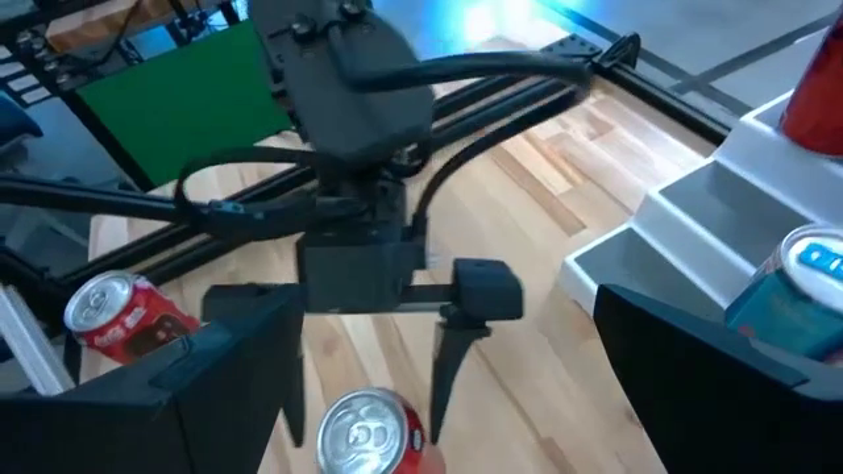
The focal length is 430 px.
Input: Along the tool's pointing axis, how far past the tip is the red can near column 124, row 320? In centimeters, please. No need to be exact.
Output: ~19 cm
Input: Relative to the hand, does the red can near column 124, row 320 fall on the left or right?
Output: left
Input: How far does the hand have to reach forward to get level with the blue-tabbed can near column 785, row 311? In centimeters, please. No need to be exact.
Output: ~8 cm
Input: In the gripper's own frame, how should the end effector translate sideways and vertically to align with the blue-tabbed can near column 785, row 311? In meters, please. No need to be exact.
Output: right by 0.17 m, then down by 0.05 m
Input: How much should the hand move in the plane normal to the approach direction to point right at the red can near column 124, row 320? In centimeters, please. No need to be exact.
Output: left by 24 cm, then down by 12 cm
